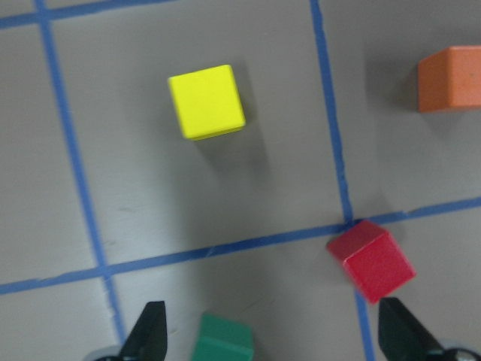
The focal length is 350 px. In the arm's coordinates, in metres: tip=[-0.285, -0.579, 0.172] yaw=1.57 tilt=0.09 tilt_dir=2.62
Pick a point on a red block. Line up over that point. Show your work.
Red block: at (368, 252)
Spot straight below the gripper: (248, 236)
Offset right in the picture ~ 0.098 m
Offset up in the picture ~ -0.008 m
Picture right, in the arm's axes = (cos(yaw), sin(yaw)) = (cos(1.57), sin(1.57)) = (0.001, 1.000)
Picture up, in the arm's axes = (-sin(yaw), cos(yaw)) = (-1.000, 0.001)
Move = offset right * picture right + offset up * picture up = 0.098 * (0.001, 1.000) + (-0.008) * (-1.000, 0.001) = (0.008, 0.098) m
Target = tip + move = (-0.285, -0.579) + (0.008, 0.098) = (-0.277, -0.481) m
Distance to move = sqrt(0.008**2 + 0.098**2) = 0.098 m
Lined up before the move (within 0.02 m)? 0.098 >= 0.02, so no
